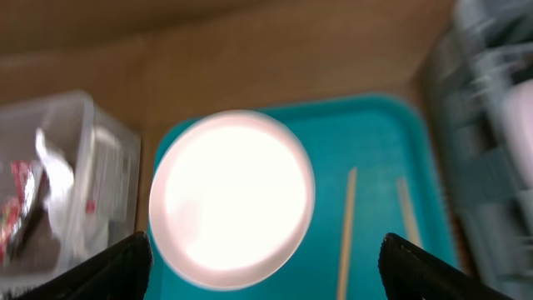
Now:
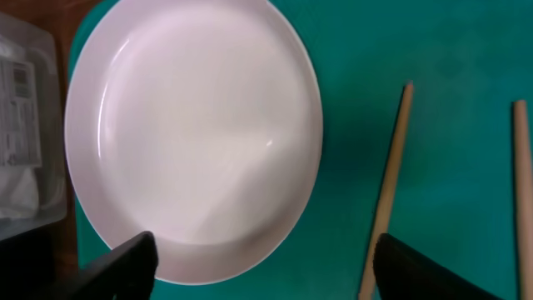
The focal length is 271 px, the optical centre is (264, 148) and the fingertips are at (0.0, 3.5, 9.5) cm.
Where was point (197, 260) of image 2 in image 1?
[229, 275]
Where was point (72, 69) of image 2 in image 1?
[160, 158]
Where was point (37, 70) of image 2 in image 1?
[131, 157]
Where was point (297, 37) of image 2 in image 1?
[301, 145]
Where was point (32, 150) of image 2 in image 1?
[122, 207]
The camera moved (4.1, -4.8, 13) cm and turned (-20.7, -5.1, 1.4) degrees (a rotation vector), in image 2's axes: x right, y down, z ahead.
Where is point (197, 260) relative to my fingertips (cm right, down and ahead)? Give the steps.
Same point in image 1: (229, 275)
Lens distortion: small
Corrected for the turn = (229, 275) rotated by (20.7, 5.1, -1.4) degrees = (257, 169)
Parallax in y = 169 - 260 = -91 px
Pixels from centre = 169 - 148 = 21 px
Depth = (focal length * move down - pixels from centre * move ahead) / parallax = (271 * (-4.8) - 21 * 13) / (-91) = (-1300.8 - 273) / (-91) = -1573.8 / (-91) = 17.3 cm
Right of the camera = (x - centre x) * depth / focal length = (197 - 264) * 17.3 / 271 = -4.3 cm
Down from the camera = (y - centre y) * depth / focal length = (260 - 148) * 17.3 / 271 = 7.1 cm
Offset = (right, down, depth) - fingertips = (-4.3, 7.1, 17.3) - (0.0, 3.5, 9.5) = (-4.3, 3.6, 7.8) cm
Would closing now pinch that exact spot? no
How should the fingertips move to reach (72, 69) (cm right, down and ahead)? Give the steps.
Same point in image 1: (160, 158)
Lens distortion: small
Corrected for the turn = (160, 158) rotated by (20.7, 5.1, -1.4) degrees = (182, 60)
Parallax in x = 182 - 72 = 110 px
Pixels from centre = 182 - 264 = -82 px
Depth = (focal length * move right - pixels from centre * move ahead) / parallax = (271 * 4.1 - (-82) * 13) / 110 = (1111.1 - (-1066)) / 110 = 2177.1 / 110 = 19.8 cm
Right of the camera: about -14.2 cm
Down from the camera: about -5.9 cm
Offset = (right, down, depth) - fingertips = (-14.2, -5.9, 19.8) - (0.0, 3.5, 9.5) = (-14.2, -9.4, 10.3) cm
Would closing now pinch that exact spot? no
